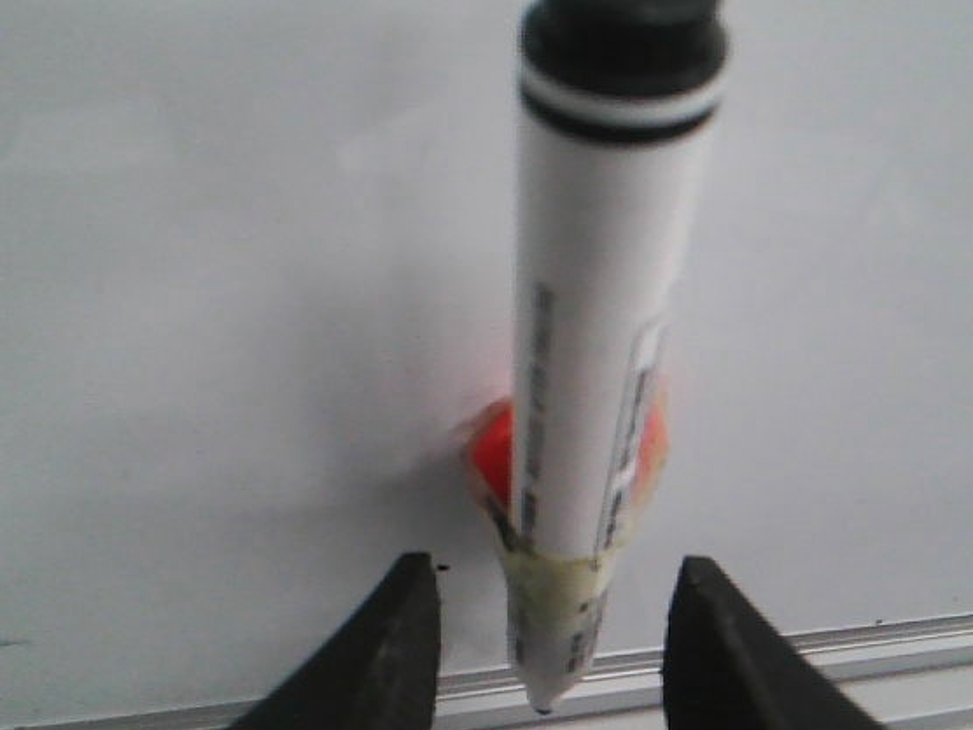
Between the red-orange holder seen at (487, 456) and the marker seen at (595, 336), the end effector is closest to the red-orange holder.
